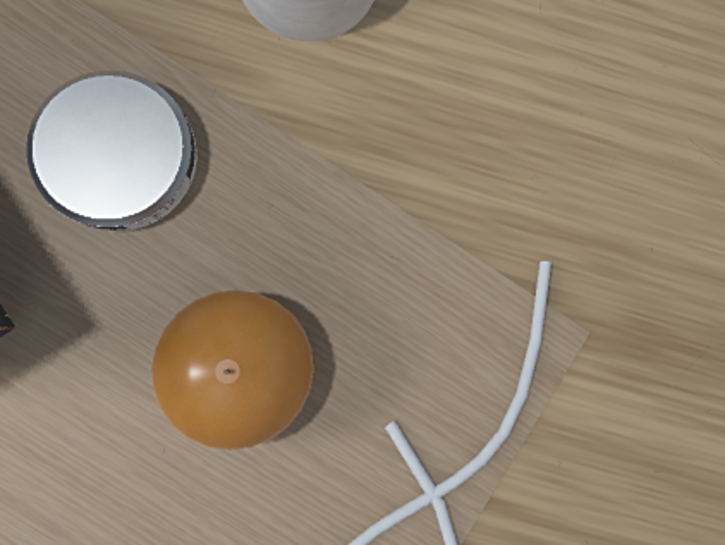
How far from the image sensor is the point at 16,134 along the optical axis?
2.123ft

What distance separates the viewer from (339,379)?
64.5 centimetres

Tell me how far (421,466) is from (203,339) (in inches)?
5.93

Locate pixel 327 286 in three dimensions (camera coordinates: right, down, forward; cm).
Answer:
(-2.0, 0.8, 64.8)

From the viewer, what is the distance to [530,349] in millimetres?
643

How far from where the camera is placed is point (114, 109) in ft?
2.015

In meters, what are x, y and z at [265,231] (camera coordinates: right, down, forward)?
(-0.055, -0.024, 0.648)

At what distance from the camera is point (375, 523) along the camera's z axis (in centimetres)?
63.7

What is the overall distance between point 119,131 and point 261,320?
131 mm

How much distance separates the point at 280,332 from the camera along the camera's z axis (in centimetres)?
58.1

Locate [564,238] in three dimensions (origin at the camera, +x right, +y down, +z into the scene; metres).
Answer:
(0.119, -0.020, 0.655)

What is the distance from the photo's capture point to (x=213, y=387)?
56.8cm

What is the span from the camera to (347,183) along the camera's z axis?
0.651 m

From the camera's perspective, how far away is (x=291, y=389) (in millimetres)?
581
